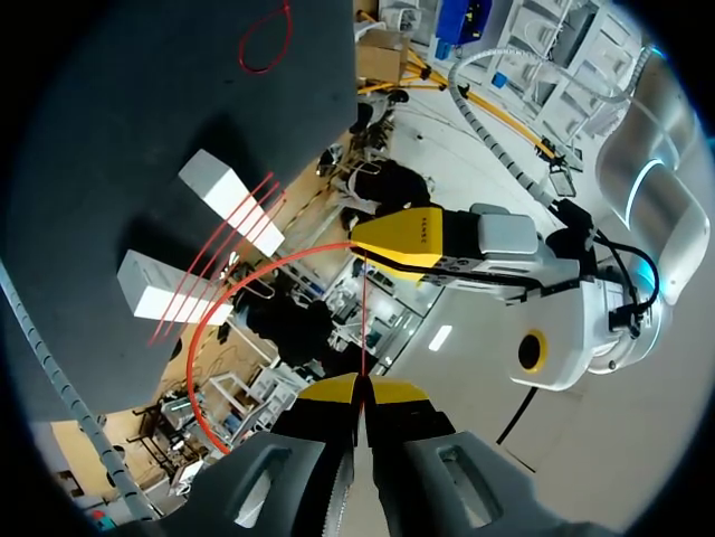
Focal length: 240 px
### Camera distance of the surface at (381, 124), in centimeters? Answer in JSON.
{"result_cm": 225.8}

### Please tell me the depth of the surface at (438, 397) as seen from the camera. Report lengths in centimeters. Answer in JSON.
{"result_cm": 291.5}

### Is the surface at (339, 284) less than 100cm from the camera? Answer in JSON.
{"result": false}

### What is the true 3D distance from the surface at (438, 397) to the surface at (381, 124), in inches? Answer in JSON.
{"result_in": 141.8}

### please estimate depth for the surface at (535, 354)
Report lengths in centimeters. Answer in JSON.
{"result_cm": 11.2}

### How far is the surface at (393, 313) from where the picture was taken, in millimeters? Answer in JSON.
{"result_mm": 6245}

